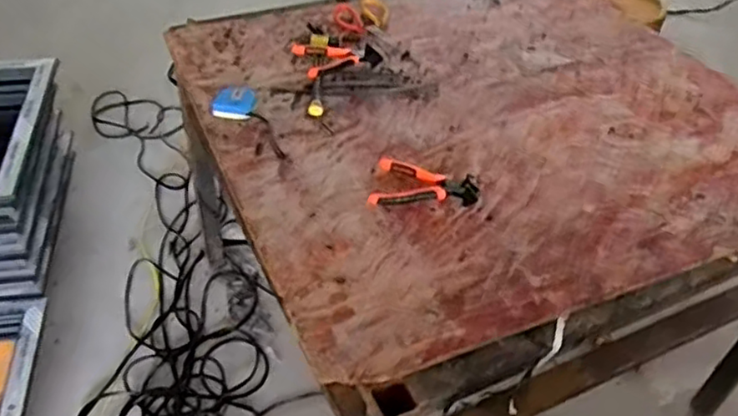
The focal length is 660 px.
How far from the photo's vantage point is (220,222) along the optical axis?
1.826 meters

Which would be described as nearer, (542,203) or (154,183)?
(542,203)

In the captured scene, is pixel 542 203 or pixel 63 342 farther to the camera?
pixel 63 342

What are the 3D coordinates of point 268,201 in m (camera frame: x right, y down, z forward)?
(-0.156, -0.010, 1.016)

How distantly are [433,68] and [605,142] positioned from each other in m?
0.361

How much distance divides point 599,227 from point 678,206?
0.161 meters

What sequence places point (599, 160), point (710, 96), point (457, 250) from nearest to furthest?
1. point (457, 250)
2. point (599, 160)
3. point (710, 96)

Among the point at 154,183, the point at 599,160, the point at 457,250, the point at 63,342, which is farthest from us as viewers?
the point at 154,183

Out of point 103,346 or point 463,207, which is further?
point 103,346

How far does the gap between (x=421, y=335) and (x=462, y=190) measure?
265 millimetres

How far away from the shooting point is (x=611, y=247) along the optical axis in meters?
0.978

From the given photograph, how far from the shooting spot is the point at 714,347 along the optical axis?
5.207ft

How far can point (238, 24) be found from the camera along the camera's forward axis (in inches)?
55.23

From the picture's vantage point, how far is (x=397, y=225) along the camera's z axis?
0.990 m

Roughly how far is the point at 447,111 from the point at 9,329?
1135 millimetres

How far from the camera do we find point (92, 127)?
2.168 metres

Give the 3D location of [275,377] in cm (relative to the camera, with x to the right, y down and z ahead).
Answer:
(-23.1, 42.2, 162.9)

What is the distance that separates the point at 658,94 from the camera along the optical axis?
50.54 inches

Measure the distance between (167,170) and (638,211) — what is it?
152.8 cm

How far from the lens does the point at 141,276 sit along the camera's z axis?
1.784m

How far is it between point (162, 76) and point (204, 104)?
122.8cm

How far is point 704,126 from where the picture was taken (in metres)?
1.229

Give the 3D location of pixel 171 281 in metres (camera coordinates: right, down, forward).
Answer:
(-0.544, 0.201, 1.806)
